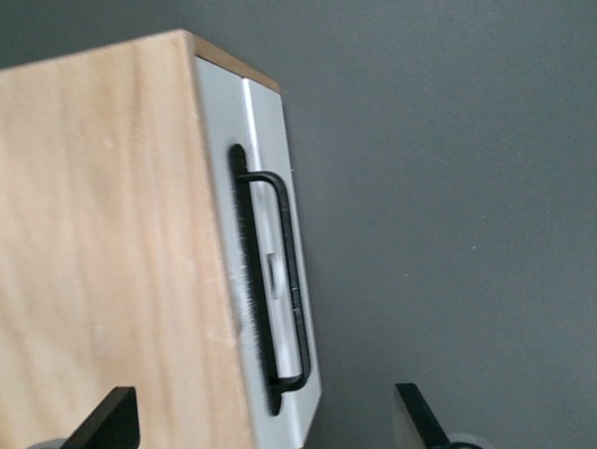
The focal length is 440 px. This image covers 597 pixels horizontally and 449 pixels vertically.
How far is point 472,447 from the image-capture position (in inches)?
4.11

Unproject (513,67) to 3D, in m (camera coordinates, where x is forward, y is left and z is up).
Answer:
(0.406, -0.196, 0.143)

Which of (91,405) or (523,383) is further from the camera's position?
(523,383)

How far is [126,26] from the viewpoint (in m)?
0.482

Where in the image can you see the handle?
[293, 279]

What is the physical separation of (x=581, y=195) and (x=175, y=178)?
1.204 feet

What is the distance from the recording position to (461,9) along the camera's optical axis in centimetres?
40.9

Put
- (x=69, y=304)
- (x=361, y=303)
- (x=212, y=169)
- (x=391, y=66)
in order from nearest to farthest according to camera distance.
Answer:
1. (x=212, y=169)
2. (x=69, y=304)
3. (x=391, y=66)
4. (x=361, y=303)

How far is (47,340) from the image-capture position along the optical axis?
30.8 cm

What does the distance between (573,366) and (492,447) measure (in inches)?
4.78

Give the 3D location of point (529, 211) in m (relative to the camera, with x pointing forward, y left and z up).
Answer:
(0.421, -0.221, 0.012)

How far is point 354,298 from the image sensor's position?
1.547 feet

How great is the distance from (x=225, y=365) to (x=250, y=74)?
0.232 metres

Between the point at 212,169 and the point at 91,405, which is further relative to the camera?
the point at 91,405

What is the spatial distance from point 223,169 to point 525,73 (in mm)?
297

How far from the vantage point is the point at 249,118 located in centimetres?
34.8

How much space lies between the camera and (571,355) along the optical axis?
1.414 ft

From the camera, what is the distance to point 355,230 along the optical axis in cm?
46.1
